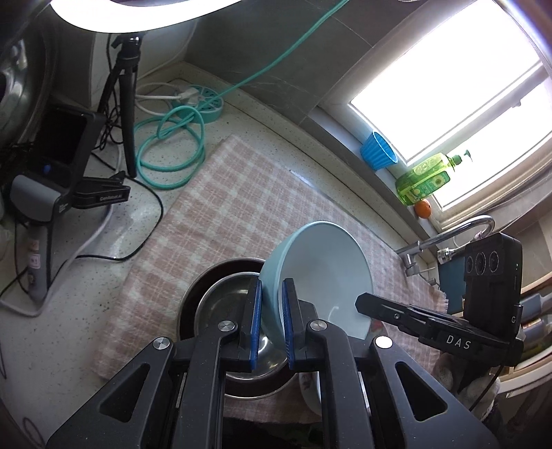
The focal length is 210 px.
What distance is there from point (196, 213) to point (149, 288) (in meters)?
0.118

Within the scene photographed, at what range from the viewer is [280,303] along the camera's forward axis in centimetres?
11.5

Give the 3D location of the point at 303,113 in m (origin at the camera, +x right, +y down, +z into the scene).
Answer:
(0.076, -0.279, 0.455)

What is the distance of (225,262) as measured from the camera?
19.6cm

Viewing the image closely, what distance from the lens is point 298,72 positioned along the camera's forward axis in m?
0.373

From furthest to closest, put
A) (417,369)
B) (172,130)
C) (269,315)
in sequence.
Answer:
(172,130) → (269,315) → (417,369)

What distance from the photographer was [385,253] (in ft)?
1.620

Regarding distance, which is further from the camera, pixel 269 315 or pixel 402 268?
pixel 402 268

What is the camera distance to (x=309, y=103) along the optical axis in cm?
43.1

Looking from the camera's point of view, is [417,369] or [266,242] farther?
[266,242]

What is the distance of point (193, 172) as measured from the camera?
1.078ft

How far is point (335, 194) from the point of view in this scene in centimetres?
52.8

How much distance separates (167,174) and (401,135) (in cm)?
66.6

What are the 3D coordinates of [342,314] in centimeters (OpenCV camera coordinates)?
(6.4, 7.8, 17.5)

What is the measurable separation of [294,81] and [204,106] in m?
0.208

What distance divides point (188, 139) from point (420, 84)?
2.071ft

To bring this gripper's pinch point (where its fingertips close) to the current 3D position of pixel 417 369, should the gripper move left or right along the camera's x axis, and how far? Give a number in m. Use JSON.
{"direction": "right", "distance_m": 0.050}

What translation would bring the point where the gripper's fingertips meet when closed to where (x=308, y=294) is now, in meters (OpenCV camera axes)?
(0.032, 0.023, 0.050)

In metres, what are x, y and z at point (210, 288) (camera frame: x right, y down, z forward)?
(-0.056, 0.054, 0.181)

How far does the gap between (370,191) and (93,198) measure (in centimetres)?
62.8

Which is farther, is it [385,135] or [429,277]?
[429,277]

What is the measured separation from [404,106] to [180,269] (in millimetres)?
692

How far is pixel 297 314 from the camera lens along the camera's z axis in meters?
0.089

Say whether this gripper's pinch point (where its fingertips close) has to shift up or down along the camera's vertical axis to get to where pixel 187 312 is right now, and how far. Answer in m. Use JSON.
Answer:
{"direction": "down", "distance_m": 0.037}

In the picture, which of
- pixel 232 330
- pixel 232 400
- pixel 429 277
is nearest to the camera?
pixel 232 330

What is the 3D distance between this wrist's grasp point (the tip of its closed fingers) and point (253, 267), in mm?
85

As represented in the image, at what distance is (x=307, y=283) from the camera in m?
0.181
